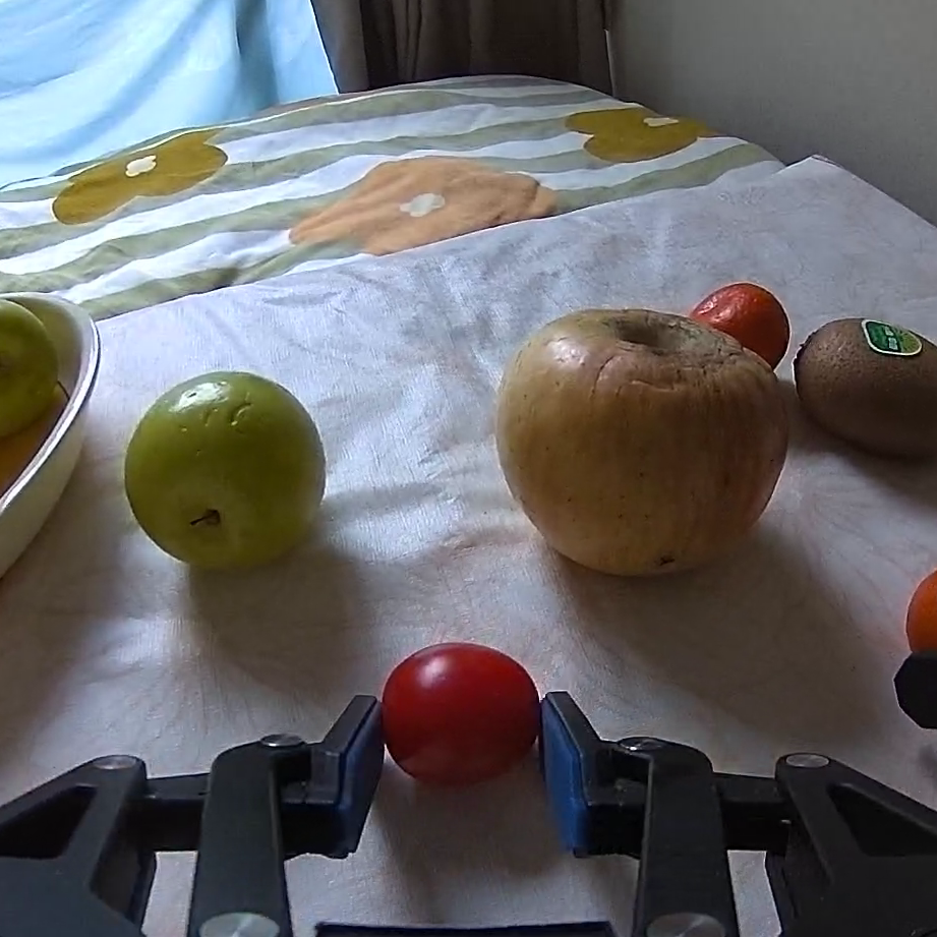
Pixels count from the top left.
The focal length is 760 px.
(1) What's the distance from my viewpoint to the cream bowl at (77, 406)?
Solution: 209 millimeters.
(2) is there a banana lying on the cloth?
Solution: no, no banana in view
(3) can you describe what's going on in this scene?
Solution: a black gripper is closed around a small shiny red fruit that looks like a tomato, over a white cloth. around it are a round green fruit, a wrinkly yellowish apple, a brown kiwi and a couple of small red or orange fruits, with part of a white bowl on the left. behind them is a striped cloth with big flower shapes.
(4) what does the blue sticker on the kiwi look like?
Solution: the sticker on the kiwi is actually green with a pale border, not blue.
